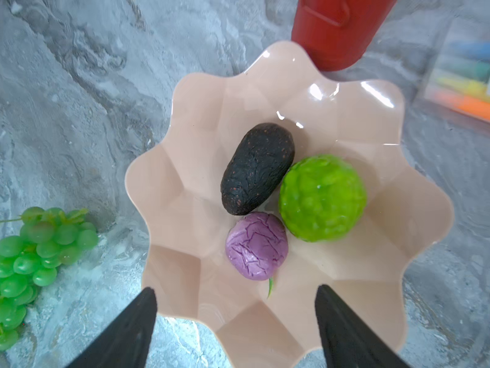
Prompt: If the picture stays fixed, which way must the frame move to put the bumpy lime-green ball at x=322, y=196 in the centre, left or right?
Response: right

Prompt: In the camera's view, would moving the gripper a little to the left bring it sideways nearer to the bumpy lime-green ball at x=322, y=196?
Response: no

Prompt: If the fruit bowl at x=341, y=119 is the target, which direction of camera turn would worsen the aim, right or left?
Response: left

